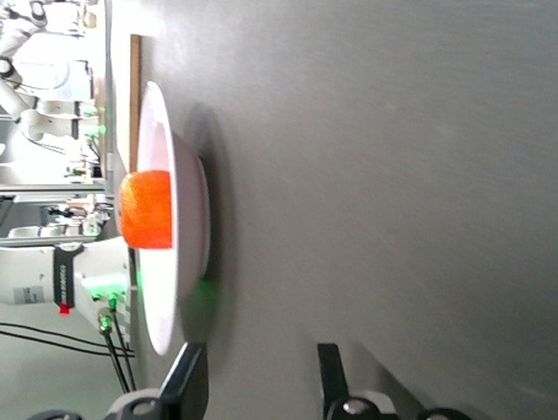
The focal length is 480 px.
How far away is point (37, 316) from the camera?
1022 mm

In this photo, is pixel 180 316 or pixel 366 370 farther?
pixel 180 316

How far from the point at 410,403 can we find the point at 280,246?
0.105 m

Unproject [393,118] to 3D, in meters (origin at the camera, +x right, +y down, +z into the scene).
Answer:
(0.035, -0.028, 0.144)

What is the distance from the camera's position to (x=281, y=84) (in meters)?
0.223

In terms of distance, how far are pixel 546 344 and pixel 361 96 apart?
0.312 feet

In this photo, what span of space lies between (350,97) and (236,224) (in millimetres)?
145

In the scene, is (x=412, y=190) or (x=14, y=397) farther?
(x=14, y=397)

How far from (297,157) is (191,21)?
248 millimetres

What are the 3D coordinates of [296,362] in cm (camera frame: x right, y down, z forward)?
(0.8, 6.9, 21.3)

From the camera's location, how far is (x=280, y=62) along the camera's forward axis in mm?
224

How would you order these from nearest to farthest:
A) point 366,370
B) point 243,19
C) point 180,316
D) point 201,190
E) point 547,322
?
point 547,322, point 366,370, point 243,19, point 201,190, point 180,316

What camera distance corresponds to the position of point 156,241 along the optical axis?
1.290 feet

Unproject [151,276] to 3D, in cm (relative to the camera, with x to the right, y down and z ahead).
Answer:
(-12.2, 6.4, 45.6)

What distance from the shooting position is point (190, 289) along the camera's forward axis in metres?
0.327

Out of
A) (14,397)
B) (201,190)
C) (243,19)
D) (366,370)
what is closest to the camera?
(366,370)

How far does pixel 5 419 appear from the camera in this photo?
0.830 meters

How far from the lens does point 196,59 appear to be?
0.388 m

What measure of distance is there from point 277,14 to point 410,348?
16.4 centimetres

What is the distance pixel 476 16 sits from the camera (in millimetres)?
112

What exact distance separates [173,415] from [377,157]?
97 mm

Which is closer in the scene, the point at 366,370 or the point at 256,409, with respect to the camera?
the point at 366,370

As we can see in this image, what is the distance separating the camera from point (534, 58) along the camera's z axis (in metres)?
0.098
